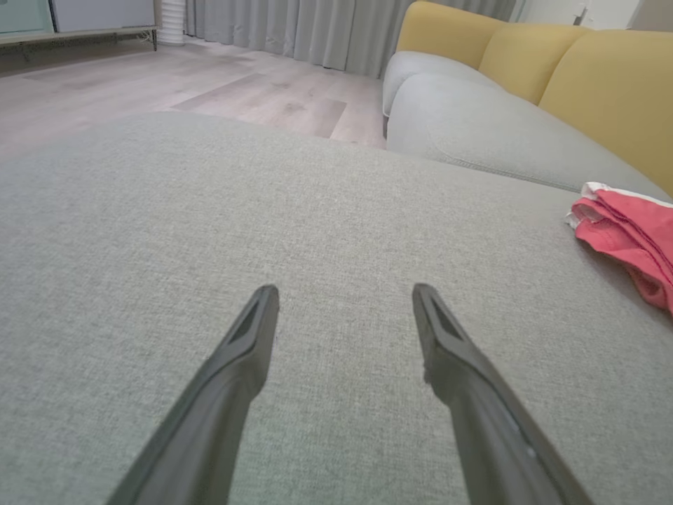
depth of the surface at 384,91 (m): 2.17
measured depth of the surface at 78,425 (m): 0.13
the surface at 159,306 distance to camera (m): 0.18
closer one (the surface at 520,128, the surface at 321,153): surface at 321,153
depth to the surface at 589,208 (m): 0.29
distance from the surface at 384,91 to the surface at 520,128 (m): 1.56
